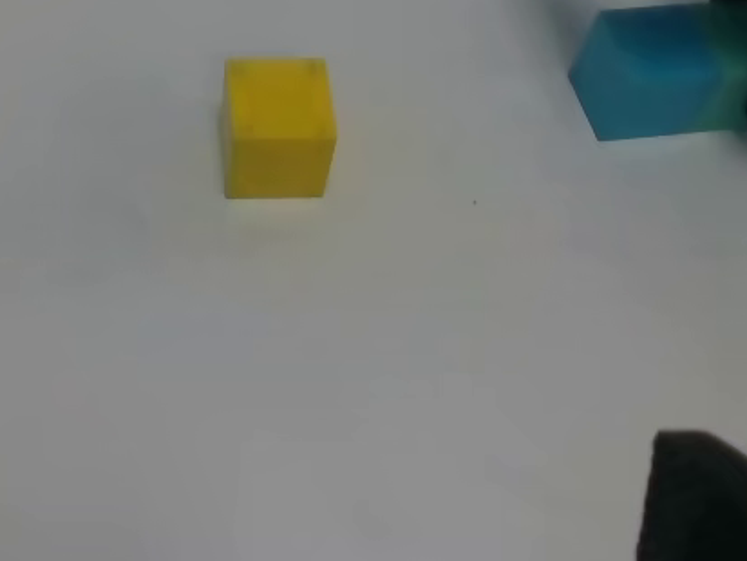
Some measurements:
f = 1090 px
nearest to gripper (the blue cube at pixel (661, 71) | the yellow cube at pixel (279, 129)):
the yellow cube
